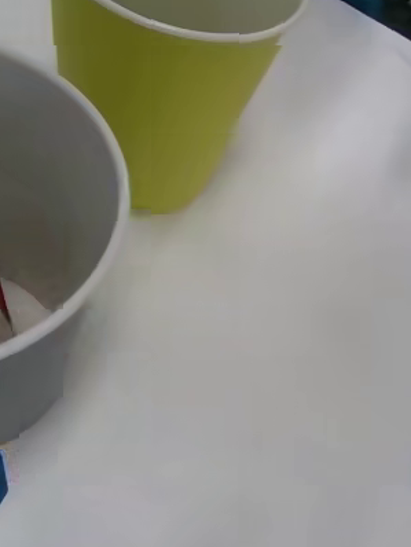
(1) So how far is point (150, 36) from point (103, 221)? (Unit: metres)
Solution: About 0.146 metres.
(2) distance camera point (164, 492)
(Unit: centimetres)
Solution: About 42.5 centimetres.
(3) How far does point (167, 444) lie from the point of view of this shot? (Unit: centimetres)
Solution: About 44.5 centimetres.
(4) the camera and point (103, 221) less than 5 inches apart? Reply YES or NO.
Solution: NO.
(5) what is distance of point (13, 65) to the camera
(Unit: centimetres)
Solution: About 31.5 centimetres.
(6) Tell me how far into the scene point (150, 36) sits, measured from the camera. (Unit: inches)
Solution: About 14.5 inches.
